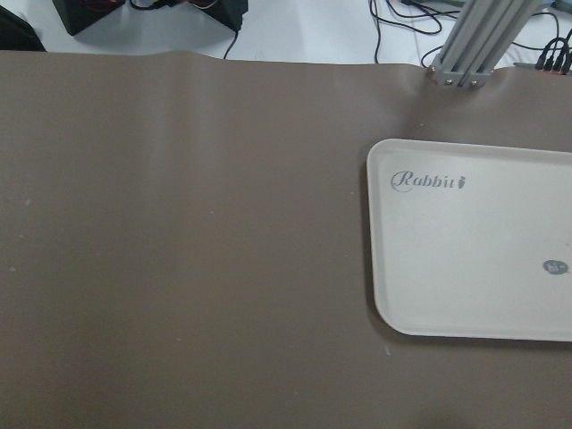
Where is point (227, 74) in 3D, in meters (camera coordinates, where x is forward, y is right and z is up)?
(0.516, -0.073, 0.177)

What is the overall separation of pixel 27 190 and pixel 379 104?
412mm

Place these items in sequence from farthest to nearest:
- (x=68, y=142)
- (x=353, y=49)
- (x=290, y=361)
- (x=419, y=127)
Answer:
1. (x=353, y=49)
2. (x=419, y=127)
3. (x=68, y=142)
4. (x=290, y=361)

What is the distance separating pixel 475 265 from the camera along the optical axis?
0.440 meters

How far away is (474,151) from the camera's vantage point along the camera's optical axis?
0.491 meters

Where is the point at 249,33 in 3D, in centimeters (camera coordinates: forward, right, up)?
(68.4, -6.0, 30.2)

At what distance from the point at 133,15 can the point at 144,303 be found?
51.0cm

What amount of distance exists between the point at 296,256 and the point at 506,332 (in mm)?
221

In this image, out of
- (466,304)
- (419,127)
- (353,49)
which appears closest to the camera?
(466,304)

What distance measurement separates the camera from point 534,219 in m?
0.467

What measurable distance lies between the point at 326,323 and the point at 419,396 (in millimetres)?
108

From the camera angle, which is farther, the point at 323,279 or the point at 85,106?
the point at 85,106

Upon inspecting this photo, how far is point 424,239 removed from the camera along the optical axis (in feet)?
1.470

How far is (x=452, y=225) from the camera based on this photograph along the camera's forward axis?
17.98 inches

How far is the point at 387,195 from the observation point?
46.5 cm

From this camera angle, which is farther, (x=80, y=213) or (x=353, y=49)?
(x=353, y=49)

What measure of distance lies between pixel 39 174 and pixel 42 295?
13.4 centimetres

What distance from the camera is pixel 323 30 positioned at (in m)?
0.700

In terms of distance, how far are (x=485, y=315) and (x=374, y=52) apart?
0.464m

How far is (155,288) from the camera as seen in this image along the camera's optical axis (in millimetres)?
410

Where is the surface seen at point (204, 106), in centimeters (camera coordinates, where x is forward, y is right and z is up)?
(49.5, -9.8, 13.1)

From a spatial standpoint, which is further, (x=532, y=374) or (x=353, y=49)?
(x=353, y=49)

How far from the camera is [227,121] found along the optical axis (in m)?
0.490
